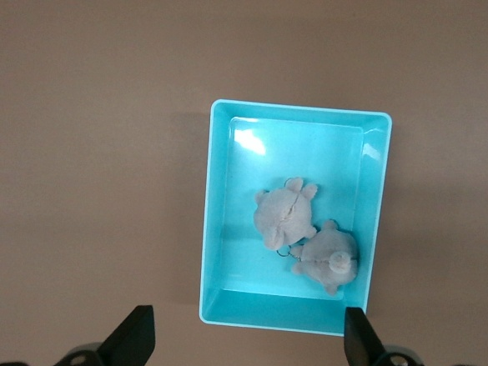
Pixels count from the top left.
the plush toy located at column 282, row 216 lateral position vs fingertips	1 inch right
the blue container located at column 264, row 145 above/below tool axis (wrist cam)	5 inches up
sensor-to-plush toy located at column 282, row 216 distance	19 inches
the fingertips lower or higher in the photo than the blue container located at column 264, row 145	lower
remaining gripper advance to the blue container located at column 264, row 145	15 inches
